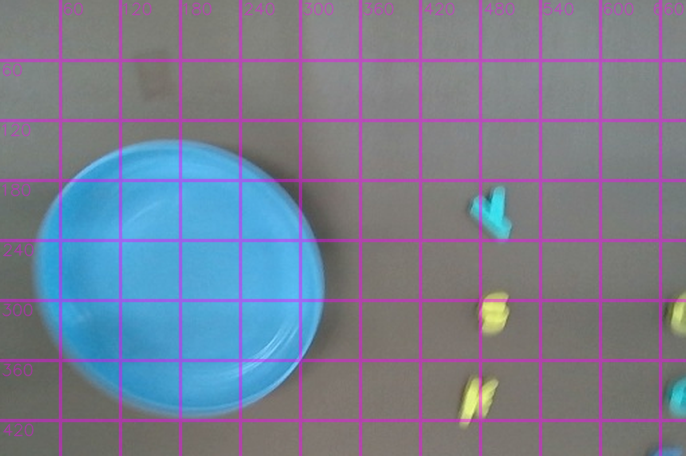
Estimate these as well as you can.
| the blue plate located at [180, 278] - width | 19.8 cm |
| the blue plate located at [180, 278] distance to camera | 37.9 cm |
